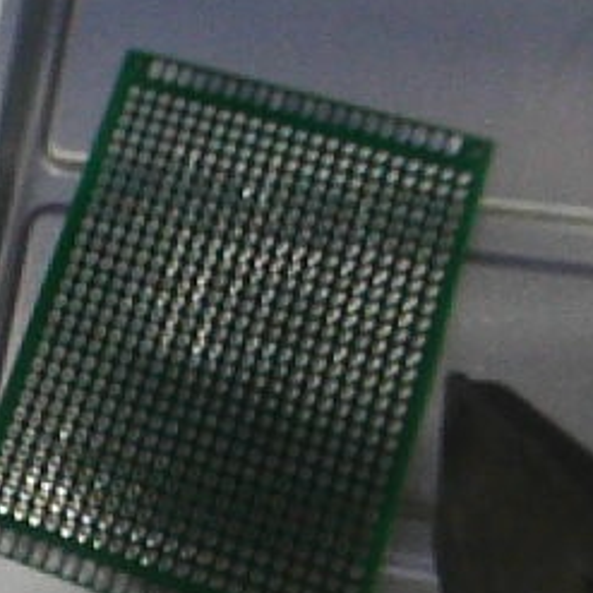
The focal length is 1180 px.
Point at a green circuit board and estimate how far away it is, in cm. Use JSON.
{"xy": [195, 457], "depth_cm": 17.2}
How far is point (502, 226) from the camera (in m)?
0.176
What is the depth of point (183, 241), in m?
0.182
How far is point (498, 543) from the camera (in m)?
0.099
